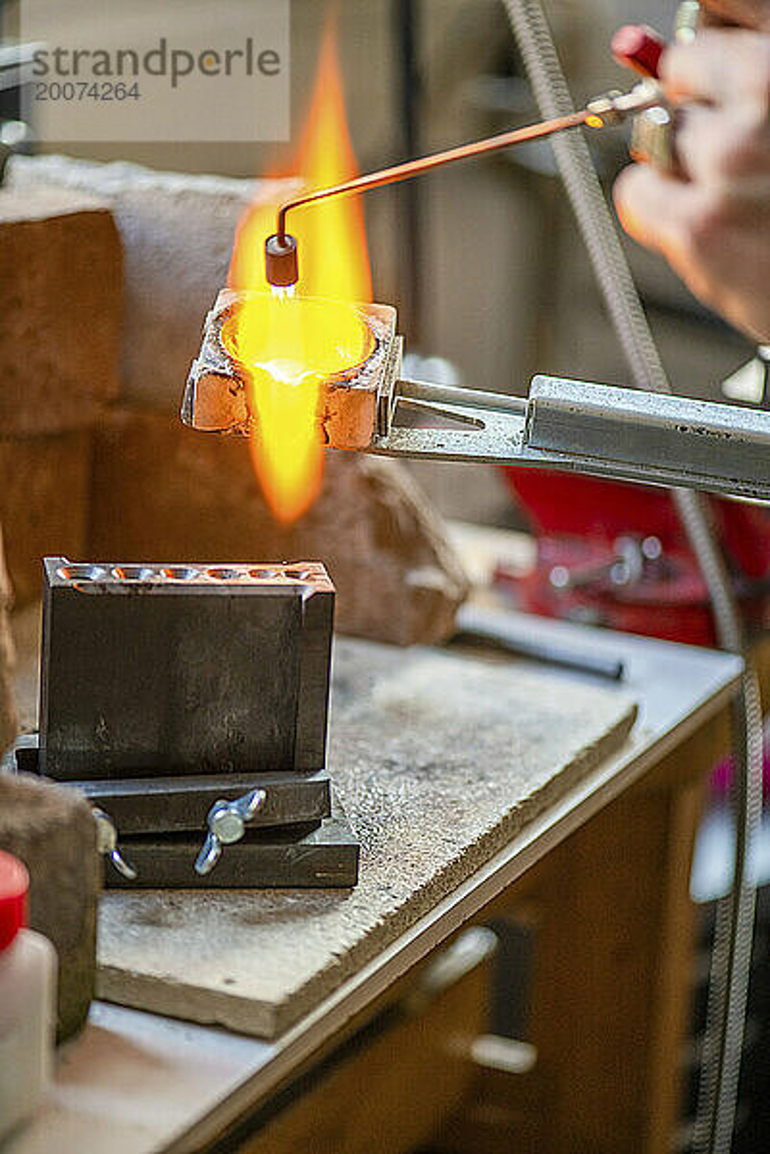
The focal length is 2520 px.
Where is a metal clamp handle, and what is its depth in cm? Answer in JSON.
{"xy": [226, 827], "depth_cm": 92.8}
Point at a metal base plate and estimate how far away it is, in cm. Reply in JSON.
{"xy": [193, 795], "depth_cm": 93.3}
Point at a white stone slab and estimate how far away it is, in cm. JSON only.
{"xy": [407, 818], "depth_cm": 100.1}
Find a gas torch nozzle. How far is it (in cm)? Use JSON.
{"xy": [590, 116], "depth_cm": 91.8}
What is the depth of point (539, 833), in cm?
102.4
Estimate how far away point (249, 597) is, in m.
0.936
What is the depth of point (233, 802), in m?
0.934
